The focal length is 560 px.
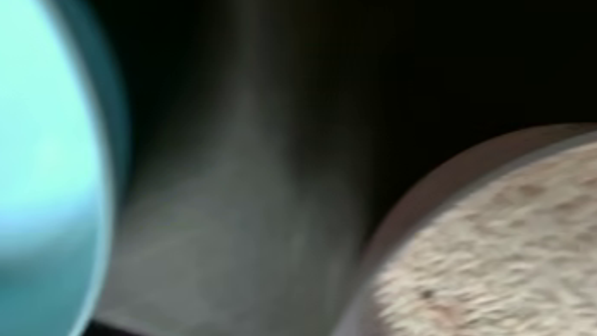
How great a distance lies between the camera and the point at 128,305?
15.7cm

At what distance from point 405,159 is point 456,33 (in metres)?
0.032

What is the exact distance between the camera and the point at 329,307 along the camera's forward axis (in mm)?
156

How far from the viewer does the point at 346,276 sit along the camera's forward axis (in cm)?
15.3

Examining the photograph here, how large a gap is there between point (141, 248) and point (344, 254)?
0.182 feet

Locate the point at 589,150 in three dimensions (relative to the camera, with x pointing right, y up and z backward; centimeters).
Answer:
(6.7, 0.4, -12.8)

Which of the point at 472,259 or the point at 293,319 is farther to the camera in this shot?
the point at 293,319

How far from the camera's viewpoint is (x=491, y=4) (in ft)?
0.432

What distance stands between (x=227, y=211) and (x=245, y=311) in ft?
0.101

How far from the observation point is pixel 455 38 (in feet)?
0.440

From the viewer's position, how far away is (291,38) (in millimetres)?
135

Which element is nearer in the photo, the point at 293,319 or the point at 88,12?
the point at 88,12

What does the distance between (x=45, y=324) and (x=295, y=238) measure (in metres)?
0.065

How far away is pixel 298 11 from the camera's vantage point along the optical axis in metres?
0.133

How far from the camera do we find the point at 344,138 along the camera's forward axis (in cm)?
14.2

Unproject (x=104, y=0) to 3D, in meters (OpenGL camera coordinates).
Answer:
(-0.046, 0.039, -0.134)

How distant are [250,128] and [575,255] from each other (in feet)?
0.281

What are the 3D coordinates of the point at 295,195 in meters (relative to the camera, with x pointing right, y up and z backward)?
(-0.001, -0.007, -0.147)

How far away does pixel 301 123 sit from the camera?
141mm

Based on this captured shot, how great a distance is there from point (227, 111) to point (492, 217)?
7.0 cm

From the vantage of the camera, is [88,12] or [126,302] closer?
[88,12]
